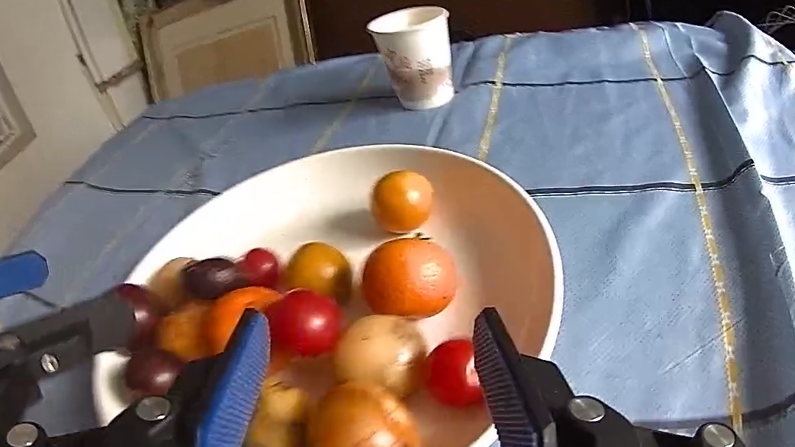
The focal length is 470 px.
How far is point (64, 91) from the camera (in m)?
1.239
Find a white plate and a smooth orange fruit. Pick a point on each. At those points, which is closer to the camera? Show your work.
White plate: at (499, 239), depth ~ 24.7 cm
Smooth orange fruit: at (410, 277), depth ~ 20.7 cm
Compare the depths: 20.7 < 24.7
Answer: smooth orange fruit
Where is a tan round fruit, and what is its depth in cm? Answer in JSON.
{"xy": [363, 442], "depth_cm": 14.5}
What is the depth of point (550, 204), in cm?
28.3
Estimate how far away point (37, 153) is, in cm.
116.5
